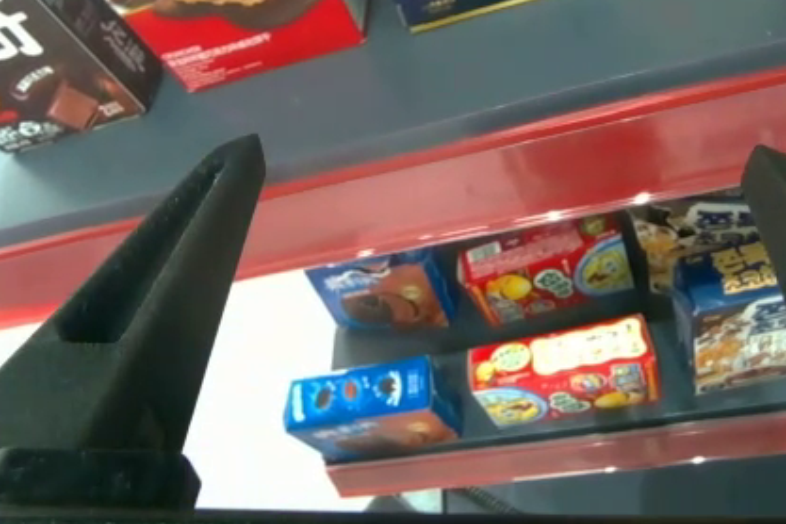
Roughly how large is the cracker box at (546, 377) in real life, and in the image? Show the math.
Physical size ≈ 14.4 cm
Endpoints: (474, 393), (655, 355)
Apparent size = sqrt((655 - 474)^2 + (393 - 355)^2) = 185 px
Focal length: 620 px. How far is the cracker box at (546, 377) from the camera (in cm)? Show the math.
Depth = focal length * physical size / apparent size = 620 * 14.4 / 185 = 48.3 cm
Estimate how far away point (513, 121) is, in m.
0.223
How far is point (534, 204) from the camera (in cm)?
23.2
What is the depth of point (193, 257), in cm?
9.6
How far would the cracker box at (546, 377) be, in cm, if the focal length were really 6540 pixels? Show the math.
Depth = focal length * physical size / apparent size = 6540 * 14.4 / 185 = 509.1 cm
